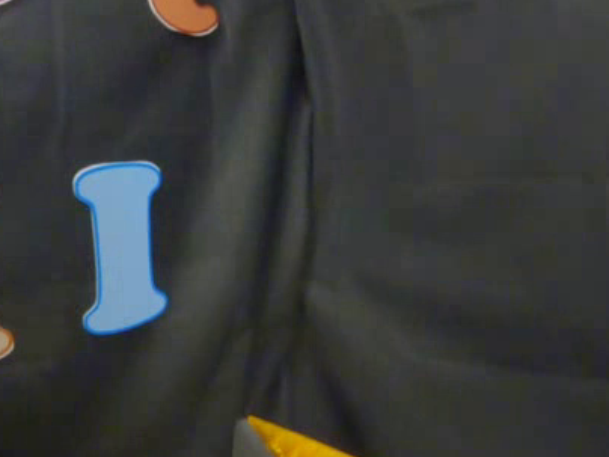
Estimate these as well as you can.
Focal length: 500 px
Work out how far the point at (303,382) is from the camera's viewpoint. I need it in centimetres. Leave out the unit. 98.2
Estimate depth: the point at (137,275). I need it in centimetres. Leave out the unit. 71.0
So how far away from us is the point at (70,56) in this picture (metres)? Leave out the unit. 0.606
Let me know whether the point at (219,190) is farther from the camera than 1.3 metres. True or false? False
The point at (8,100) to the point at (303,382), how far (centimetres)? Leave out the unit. 82.9
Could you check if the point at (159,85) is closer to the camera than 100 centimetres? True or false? True
